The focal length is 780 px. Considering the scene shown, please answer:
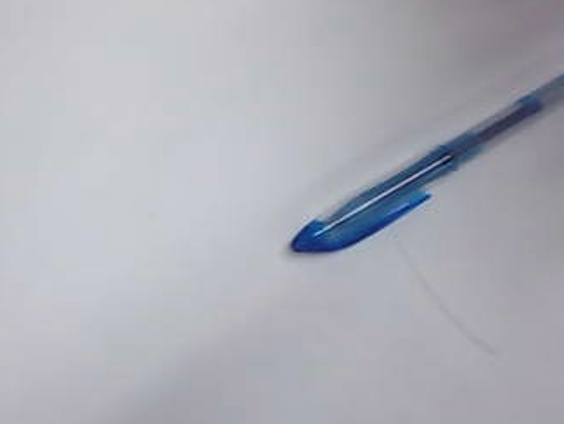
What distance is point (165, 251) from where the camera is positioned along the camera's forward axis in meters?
0.272

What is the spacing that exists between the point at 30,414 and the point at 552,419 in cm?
17.1

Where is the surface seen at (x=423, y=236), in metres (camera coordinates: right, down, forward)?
(0.050, 0.008, 0.282)

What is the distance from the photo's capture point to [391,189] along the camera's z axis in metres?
0.286

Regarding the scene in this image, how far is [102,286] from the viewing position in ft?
0.874

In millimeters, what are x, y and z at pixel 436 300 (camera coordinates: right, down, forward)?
(53, 30, 277)

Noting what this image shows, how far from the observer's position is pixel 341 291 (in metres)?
0.274

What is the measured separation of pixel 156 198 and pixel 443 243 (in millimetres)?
103

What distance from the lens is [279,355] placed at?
26.7cm

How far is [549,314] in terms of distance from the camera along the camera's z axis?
0.279m

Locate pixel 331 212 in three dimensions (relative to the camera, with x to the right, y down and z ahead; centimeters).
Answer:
(1.7, 0.0, 28.1)

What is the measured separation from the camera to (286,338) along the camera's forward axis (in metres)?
0.268

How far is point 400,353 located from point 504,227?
2.34 inches

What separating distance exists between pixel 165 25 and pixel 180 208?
0.072 m

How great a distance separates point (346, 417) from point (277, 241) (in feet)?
0.206

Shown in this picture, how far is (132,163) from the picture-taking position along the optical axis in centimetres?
27.8

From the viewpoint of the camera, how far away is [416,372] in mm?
270

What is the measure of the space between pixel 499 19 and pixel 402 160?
0.071m
